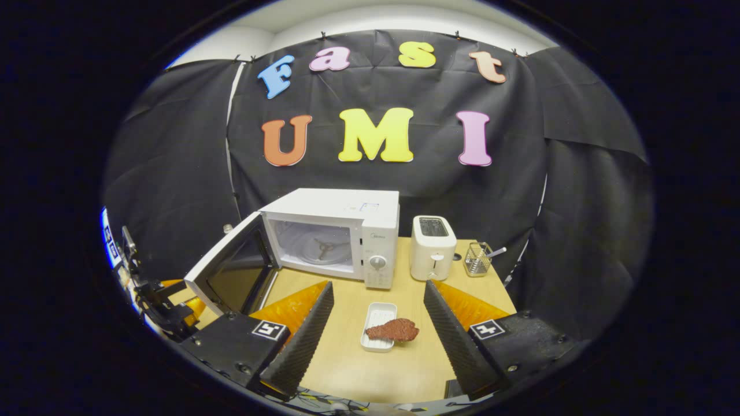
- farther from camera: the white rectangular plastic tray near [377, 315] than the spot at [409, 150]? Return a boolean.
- false
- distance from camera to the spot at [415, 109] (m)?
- Roughly 0.736 metres from the viewpoint.
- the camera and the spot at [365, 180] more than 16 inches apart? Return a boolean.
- true
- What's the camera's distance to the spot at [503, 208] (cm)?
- Around 77.9 centimetres.
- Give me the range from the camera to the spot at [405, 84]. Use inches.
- 27.2 inches from the camera.
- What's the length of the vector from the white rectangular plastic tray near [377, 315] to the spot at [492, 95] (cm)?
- Roughly 116.0 centimetres in a straight line.
